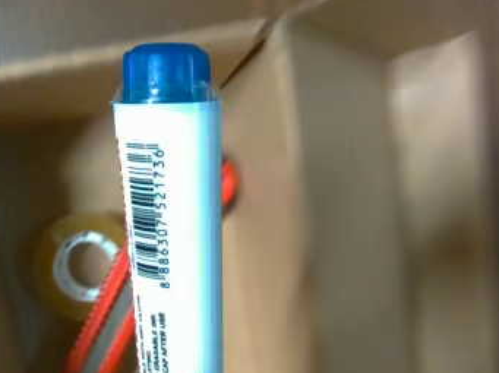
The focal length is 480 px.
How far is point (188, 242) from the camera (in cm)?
6.9
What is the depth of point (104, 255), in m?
0.263
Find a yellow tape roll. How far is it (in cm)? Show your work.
Pixel: (84, 231)
Opposite edges: (50, 305), (93, 214)
Size in pixels = √((93 − 50)² + (305 − 214)²) = 101 px
Physical size ≈ 5.4 cm
Depth = focal length × physical size ÷ size in pixels = 480 × 5.4 ÷ 101 = 25.7 cm
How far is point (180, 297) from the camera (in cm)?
7.2
